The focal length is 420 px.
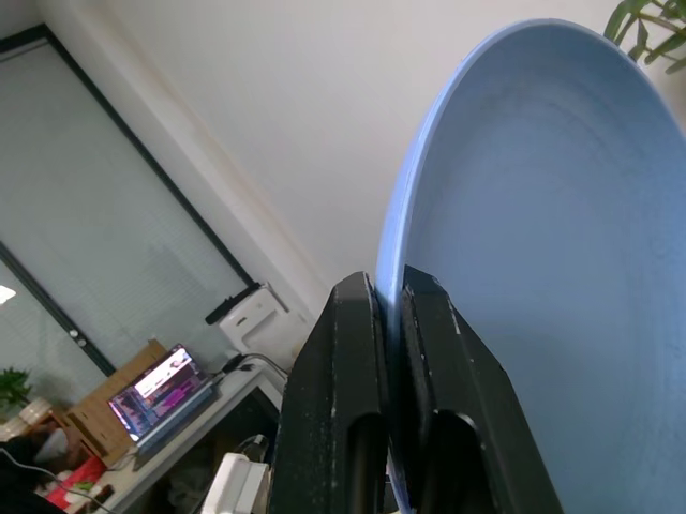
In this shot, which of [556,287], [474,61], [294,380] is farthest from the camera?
[556,287]

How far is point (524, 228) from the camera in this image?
145 millimetres

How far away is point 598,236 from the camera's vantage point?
17.1 centimetres

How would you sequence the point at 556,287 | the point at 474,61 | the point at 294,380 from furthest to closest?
the point at 556,287 → the point at 474,61 → the point at 294,380

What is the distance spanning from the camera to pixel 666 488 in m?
0.155

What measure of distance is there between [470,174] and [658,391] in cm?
12.8

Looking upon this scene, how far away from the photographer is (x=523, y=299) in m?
0.142

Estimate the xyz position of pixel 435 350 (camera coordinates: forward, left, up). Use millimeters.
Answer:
(68, -16, -15)

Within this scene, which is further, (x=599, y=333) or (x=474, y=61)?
(x=599, y=333)

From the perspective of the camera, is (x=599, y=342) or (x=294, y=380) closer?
(x=294, y=380)

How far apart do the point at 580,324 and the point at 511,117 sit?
83 millimetres

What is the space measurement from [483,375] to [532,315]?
0.090 meters

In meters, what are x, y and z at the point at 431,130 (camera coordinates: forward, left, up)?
(0.090, -0.020, 0.027)

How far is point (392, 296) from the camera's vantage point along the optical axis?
0.080 meters

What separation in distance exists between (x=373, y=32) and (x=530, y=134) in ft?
2.498

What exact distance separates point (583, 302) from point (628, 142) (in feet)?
0.231

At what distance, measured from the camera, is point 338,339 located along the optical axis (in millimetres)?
69

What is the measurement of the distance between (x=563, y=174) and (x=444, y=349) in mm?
122

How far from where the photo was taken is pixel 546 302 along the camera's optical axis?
14.9 cm

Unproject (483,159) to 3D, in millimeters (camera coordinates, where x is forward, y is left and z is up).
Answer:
(134, -46, 31)

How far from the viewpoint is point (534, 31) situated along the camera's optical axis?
0.124m

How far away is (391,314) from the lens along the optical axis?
0.079 meters

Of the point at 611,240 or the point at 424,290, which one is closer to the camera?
the point at 424,290
